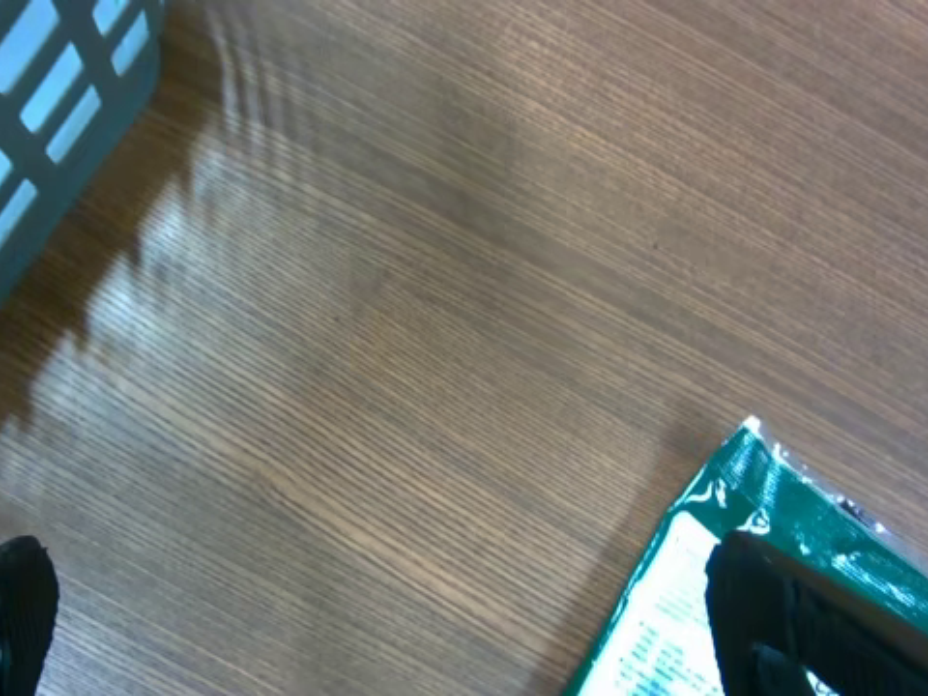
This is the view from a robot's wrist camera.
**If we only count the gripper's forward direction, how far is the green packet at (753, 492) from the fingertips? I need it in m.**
0.128

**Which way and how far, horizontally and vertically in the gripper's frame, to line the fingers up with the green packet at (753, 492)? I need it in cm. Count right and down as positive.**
[14.8, 8.8]

